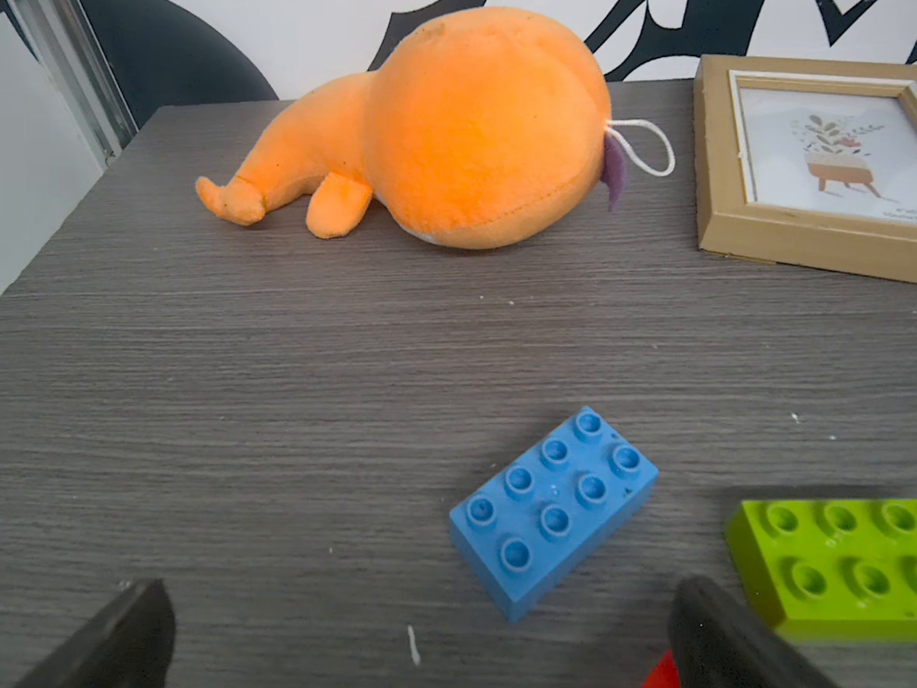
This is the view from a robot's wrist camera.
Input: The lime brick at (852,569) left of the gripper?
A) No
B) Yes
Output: A
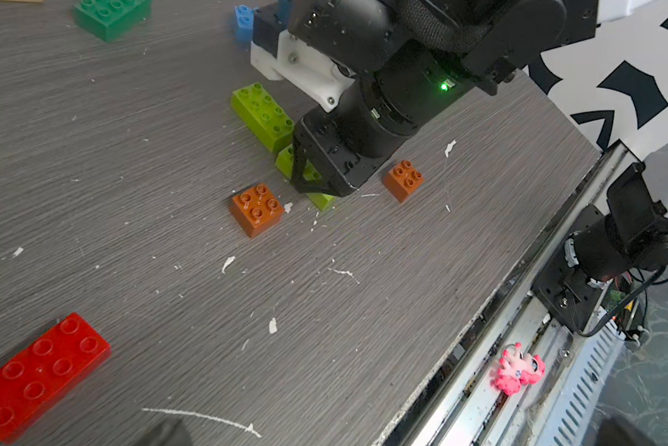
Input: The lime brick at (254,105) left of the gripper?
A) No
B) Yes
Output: B
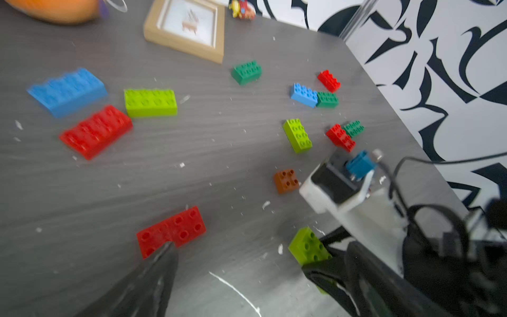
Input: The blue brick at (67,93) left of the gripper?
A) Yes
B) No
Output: A
